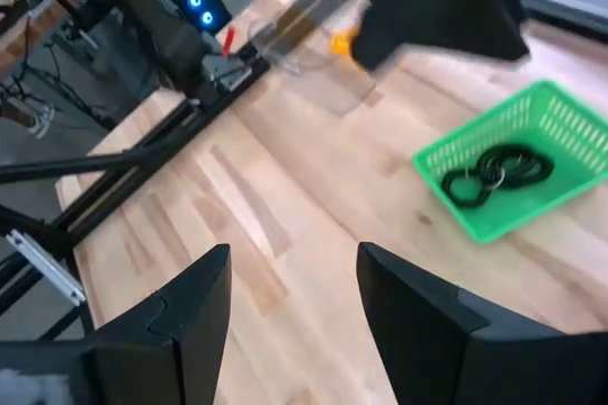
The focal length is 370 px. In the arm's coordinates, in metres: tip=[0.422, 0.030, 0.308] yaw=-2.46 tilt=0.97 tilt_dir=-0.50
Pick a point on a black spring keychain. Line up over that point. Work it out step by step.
Black spring keychain: pixel (511, 168)
Where the gripper would land: (434, 360)
Gap right in the image ≈ 0.115 m
Gap up in the image ≈ 0.182 m
Image right, in the arm's axes = (cos(yaw), sin(yaw)) = (cos(-2.46), sin(-2.46)) = (-0.777, -0.630)
Image up, in the arm's axes = (-sin(yaw), cos(yaw)) = (0.630, -0.777)
Move = gap right * image right + gap up * image up = 0.115 * (-0.777, -0.630) + 0.182 * (0.630, -0.777) = (0.025, -0.214) m
Target = tip + move = (0.422, 0.030) + (0.025, -0.214) = (0.447, -0.184) m
Length of the move = sqrt(0.025^2 + (-0.214)^2) = 0.215 m
Lined up to begin with (within 0.02 m)? 0.215 >= 0.02, so no
